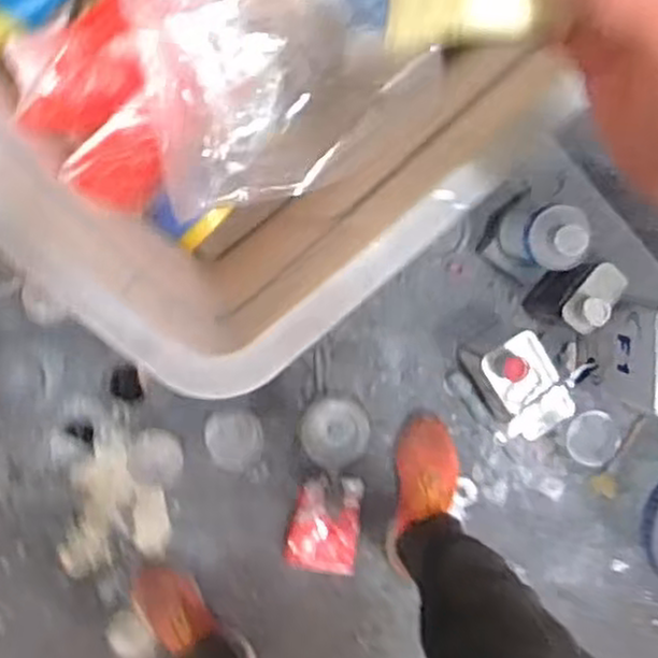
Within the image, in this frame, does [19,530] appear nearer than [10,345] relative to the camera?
No

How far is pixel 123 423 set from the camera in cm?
141.9

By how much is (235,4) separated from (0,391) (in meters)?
1.003

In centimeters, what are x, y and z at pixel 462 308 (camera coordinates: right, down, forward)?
(24.6, -4.2, 150.2)

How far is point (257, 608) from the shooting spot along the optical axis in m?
1.531

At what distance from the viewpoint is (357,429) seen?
114.3 cm

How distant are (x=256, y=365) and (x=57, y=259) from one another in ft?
0.391

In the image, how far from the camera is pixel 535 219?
127.4cm

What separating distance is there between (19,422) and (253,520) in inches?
17.80

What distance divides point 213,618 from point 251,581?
0.103 metres

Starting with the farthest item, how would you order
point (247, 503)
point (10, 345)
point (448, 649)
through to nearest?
point (247, 503)
point (10, 345)
point (448, 649)

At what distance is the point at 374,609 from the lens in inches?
60.40

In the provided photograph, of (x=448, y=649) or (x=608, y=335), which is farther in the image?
(x=608, y=335)

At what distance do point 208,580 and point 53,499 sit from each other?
0.322m

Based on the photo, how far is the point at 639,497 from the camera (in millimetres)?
1590

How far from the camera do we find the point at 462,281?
1493 mm

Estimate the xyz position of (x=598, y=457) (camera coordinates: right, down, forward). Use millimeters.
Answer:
(466, 220, 1445)

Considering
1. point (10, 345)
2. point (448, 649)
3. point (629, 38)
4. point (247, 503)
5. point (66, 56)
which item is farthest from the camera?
point (247, 503)

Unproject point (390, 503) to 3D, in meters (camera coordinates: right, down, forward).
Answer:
(0.111, 0.320, 1.517)

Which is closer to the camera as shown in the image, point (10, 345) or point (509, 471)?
point (10, 345)

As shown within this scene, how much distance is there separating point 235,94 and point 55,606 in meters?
1.253

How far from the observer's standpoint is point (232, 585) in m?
1.519

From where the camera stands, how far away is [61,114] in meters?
0.522
